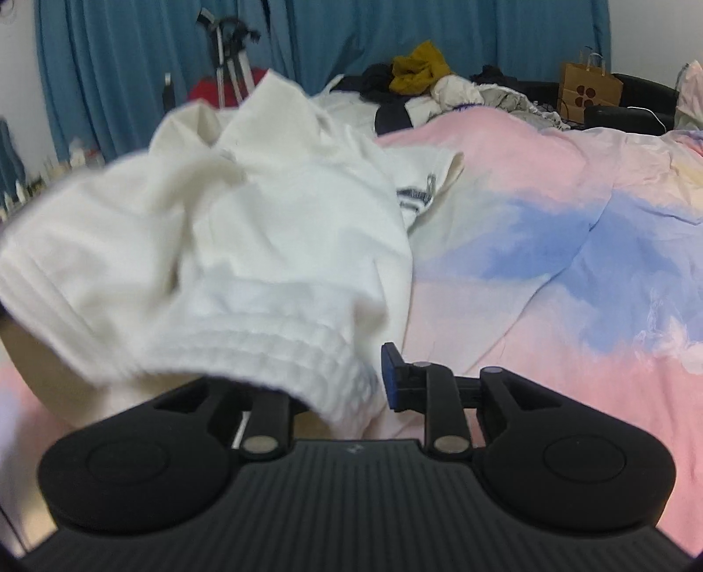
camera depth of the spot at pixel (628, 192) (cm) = 32.5
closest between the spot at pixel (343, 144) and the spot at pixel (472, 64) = spot at pixel (343, 144)
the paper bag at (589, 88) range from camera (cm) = 104.4
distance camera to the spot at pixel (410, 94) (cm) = 100.2
